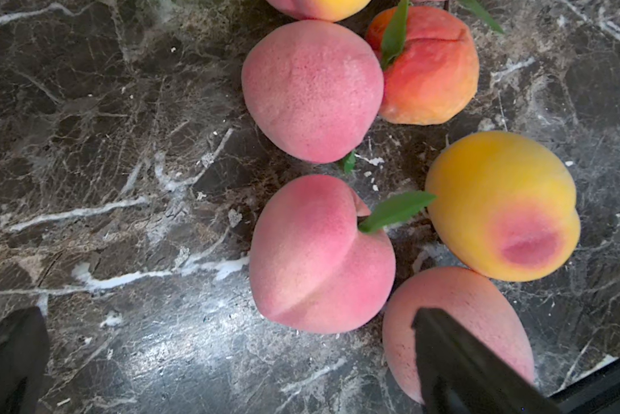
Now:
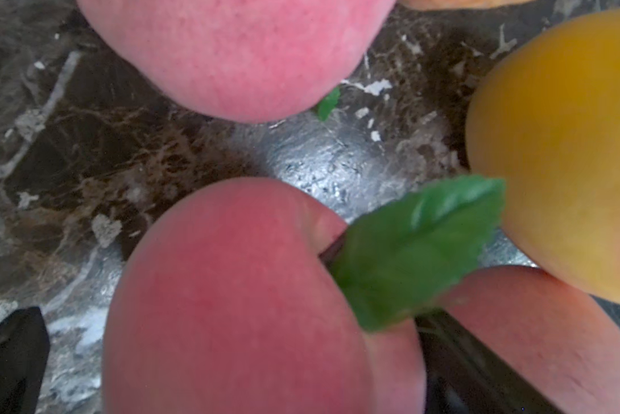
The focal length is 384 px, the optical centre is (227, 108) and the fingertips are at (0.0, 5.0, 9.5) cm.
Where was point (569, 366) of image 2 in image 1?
[465, 297]
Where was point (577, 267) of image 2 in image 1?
[471, 252]
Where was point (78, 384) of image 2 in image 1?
[211, 303]
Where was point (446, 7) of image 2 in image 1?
[402, 122]
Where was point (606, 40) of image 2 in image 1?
[476, 144]
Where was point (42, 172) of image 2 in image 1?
[209, 183]
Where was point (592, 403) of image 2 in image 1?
[472, 310]
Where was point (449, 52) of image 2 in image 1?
[416, 146]
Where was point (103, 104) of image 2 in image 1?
[240, 154]
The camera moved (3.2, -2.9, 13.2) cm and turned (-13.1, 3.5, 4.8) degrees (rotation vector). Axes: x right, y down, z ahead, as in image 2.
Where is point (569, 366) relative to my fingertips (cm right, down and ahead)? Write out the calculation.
In image 1: (465, 297)
Lens distortion: small
Corrected for the turn = (465, 297) rotated by (13.1, -3.5, -4.8) degrees = (428, 176)
Parallax in y = 176 - 366 = -190 px
Pixels from centre = 176 - 108 = 68 px
Depth = (focal length * move down - pixels from centre * move ahead) / parallax = (384 * (-2.9) - 68 * 13.2) / (-190) = (-1113.6 - 897.6) / (-190) = -2011.2 / (-190) = 10.6 cm
Right of the camera ≈ 9.5 cm
Down from the camera ≈ 6.7 cm
Offset = (right, down, depth) - fingertips = (9.5, 6.7, 10.6) - (0.0, 5.0, 9.5) = (9.5, 1.7, 1.1) cm
Would the fingertips close on that exact spot? no
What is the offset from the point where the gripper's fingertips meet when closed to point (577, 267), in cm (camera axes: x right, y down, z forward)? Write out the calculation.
In image 1: (471, 252)
Lens distortion: small
Corrected for the turn = (471, 252) rotated by (13.1, -3.5, -4.8) degrees = (435, 137)
Parallax in x = 435 - 577 = -142 px
Pixels from centre = 435 - 227 = 208 px
Depth = (focal length * move right - pixels from centre * move ahead) / parallax = (384 * 3.2 - 208 * 13.2) / (-142) = (1228.8 - 2745.6) / (-142) = -1516.8 / (-142) = 10.7 cm
Right of the camera ≈ 9.8 cm
Down from the camera ≈ 4.2 cm
Offset = (right, down, depth) - fingertips = (9.8, 4.2, 10.7) - (0.0, 5.0, 9.5) = (9.8, -0.8, 1.2) cm
Would the fingertips close on that exact spot? no
